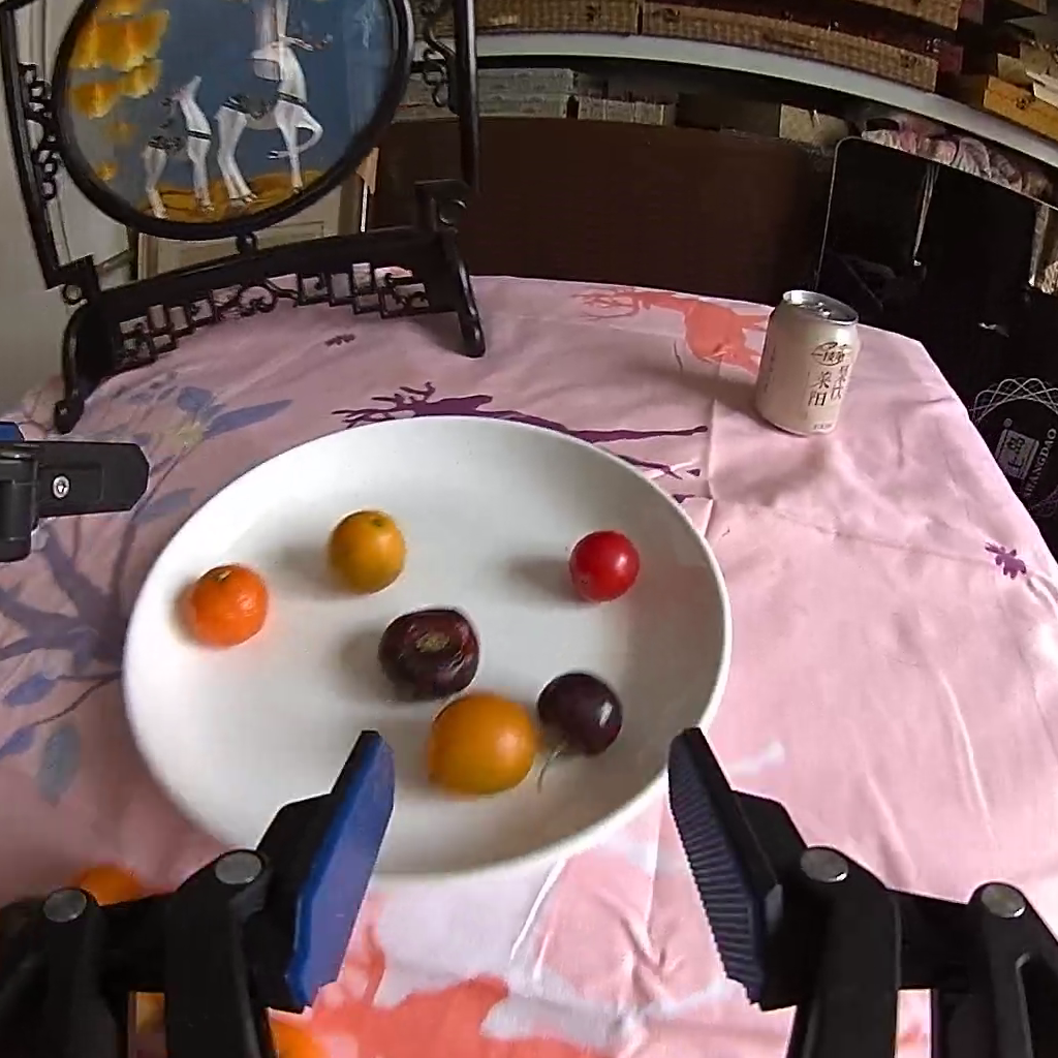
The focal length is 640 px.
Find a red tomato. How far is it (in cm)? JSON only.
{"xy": [603, 559], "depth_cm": 27.2}
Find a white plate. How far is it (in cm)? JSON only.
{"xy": [253, 727], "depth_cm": 23.7}
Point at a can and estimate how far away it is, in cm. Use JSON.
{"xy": [810, 349], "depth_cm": 36.2}
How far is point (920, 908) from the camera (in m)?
0.068
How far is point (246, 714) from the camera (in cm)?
24.2
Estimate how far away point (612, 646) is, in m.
0.270
